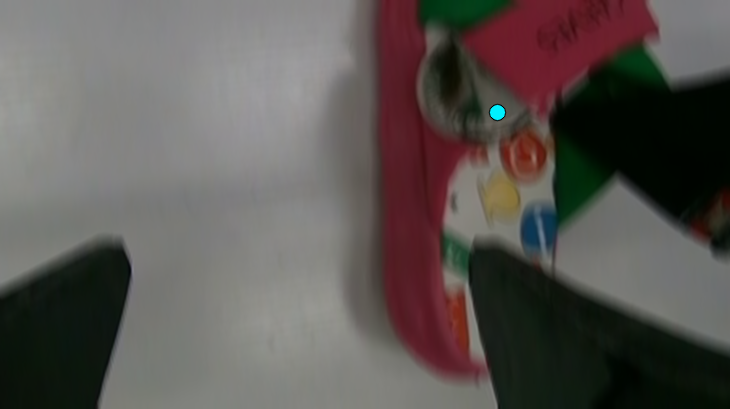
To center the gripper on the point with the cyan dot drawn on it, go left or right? Right
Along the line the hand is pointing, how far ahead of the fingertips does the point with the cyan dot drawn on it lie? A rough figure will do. 10 cm
